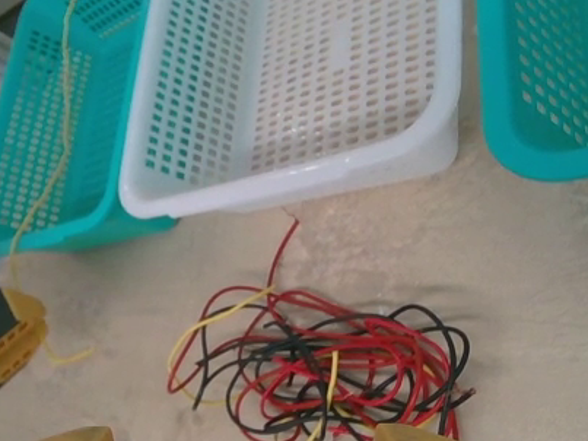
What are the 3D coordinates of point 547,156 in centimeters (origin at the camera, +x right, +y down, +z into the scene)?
(10.8, -2.7, 25.7)

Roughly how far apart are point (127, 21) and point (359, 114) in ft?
1.28

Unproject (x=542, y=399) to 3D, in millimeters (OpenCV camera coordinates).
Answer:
(135, 98, 322)

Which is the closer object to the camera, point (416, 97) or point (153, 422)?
point (416, 97)

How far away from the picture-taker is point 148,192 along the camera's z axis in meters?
0.44

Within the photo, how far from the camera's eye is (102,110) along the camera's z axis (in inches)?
27.23

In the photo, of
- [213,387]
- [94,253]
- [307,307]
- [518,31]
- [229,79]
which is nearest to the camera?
[518,31]

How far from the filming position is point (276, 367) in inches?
16.97

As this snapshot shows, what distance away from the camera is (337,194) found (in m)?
0.45

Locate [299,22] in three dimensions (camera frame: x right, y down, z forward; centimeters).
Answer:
(0.4, -17.9, 53.0)

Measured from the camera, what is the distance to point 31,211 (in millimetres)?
631

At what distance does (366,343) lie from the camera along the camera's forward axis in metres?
0.37

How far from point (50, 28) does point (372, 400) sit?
0.60 metres

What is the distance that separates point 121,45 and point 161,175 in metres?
0.34

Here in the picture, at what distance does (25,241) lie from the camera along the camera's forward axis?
502mm

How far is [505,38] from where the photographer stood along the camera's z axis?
28.9 cm

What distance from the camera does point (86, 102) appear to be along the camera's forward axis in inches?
28.15

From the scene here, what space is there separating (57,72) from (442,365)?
1.932 ft

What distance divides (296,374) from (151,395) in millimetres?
154

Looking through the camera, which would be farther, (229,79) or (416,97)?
(229,79)

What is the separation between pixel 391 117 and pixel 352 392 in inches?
7.87

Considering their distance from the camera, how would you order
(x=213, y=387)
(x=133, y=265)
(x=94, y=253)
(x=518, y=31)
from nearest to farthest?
1. (x=518, y=31)
2. (x=213, y=387)
3. (x=133, y=265)
4. (x=94, y=253)

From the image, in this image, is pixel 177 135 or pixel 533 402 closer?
pixel 533 402
